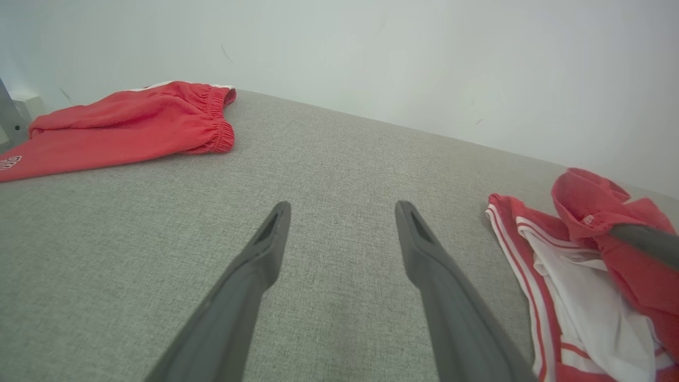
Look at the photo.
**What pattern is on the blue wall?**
The wall is plain and whitish, not blue.

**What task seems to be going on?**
Handling or sorting clothes

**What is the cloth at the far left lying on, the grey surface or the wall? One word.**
Surface

**which one is more distant the garment at x=583, y=265 or the spot at x=287, y=369**
the garment at x=583, y=265

**What's the camera depth reading for the spot at x=491, y=187? No need to be exact.**
30 centimeters

